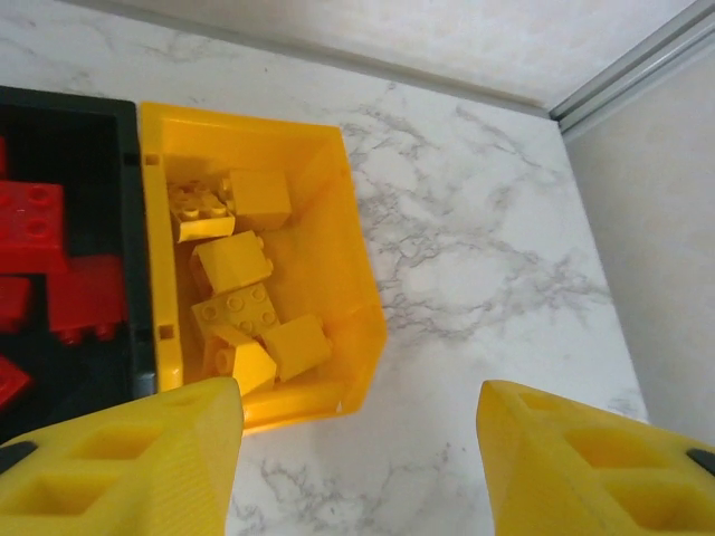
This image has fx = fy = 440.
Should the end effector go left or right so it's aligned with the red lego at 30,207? Left.
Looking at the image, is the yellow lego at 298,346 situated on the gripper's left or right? Left.
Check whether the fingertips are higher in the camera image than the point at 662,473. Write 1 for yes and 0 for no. 1.
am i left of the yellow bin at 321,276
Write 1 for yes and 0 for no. 0
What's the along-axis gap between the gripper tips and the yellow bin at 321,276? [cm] 18.9 cm.
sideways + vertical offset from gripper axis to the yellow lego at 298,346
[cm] 3.9 cm to the left, then 10.5 cm down.
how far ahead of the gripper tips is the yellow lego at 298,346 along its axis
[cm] 14.3 cm.
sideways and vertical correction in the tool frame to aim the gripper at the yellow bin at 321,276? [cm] 2.8 cm to the left, then 8.1 cm down.
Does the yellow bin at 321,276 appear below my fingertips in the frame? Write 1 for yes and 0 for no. 0.
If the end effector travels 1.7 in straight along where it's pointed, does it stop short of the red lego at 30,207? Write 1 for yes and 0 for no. 1
